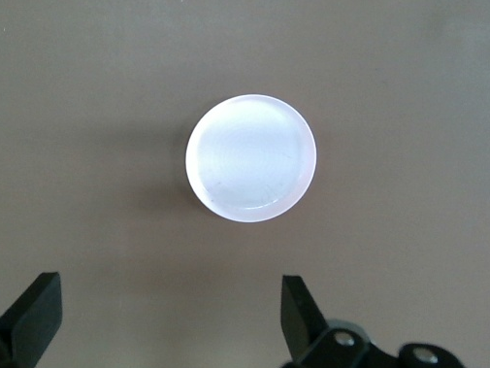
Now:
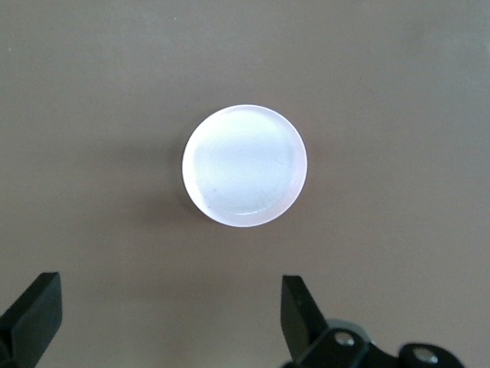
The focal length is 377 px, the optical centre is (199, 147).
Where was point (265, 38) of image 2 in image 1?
[276, 24]
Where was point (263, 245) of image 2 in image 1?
[267, 241]
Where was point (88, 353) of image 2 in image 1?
[84, 347]
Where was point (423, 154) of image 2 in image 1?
[436, 151]
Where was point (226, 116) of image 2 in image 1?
[233, 105]
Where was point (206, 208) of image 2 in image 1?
[209, 202]
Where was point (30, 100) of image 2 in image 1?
[26, 84]
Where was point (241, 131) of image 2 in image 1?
[248, 122]
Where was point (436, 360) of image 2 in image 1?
on the gripper
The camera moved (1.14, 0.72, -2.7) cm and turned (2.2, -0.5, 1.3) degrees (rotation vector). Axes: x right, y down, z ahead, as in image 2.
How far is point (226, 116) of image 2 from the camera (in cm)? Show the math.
Same point in image 1: (233, 105)
Lens distortion: small
With the camera's turn undone = (233, 105) rotated by (-2.2, 0.5, -1.3) degrees = (235, 119)
Disparity in x = 235 - 226 = 9 px, too small to triangulate
Depth by eye ≈ 54.7 cm
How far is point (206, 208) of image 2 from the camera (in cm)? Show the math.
Same point in image 1: (209, 202)
Lens distortion: small
With the camera's turn undone = (209, 202) rotated by (-2.2, 0.5, -1.3) degrees = (214, 217)
Disparity in y = 217 - 208 = 9 px, too small to triangulate
Depth by eye ≈ 56.1 cm
